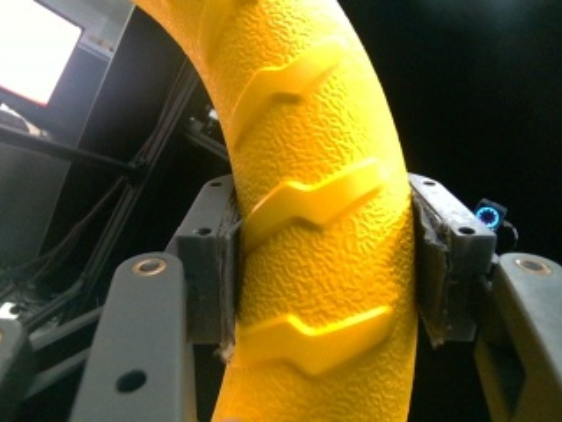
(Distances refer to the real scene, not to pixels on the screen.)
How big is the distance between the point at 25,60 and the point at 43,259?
0.770 meters

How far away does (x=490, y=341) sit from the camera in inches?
2.87

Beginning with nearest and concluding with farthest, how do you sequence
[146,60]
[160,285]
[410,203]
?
[160,285]
[410,203]
[146,60]

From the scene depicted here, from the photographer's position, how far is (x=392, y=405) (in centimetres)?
8.0

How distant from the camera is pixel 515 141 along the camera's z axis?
974 mm

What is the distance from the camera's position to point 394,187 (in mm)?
85

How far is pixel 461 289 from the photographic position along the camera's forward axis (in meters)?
0.077

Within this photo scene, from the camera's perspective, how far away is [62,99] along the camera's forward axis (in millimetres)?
1549

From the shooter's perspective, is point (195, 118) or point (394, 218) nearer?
point (394, 218)

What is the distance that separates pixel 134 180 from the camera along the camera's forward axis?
55.49 inches

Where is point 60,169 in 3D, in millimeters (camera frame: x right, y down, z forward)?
(-866, -162, 1516)

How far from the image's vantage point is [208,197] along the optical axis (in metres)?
0.093

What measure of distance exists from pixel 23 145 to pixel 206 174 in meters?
0.578

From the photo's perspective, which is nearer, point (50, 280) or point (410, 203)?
point (410, 203)

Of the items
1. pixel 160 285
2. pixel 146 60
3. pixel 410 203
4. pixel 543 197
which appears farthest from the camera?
pixel 146 60

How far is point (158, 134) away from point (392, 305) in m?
1.424

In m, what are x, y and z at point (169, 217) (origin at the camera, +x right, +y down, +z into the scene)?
(-0.428, 0.024, 1.480)

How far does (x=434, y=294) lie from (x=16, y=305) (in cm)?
194.1

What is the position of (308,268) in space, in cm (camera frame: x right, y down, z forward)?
(0.6, 1.2, 7.9)

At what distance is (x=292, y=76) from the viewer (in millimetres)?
83

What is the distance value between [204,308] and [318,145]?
0.042 metres

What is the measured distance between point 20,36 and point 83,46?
0.208m

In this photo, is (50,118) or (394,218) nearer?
(394,218)
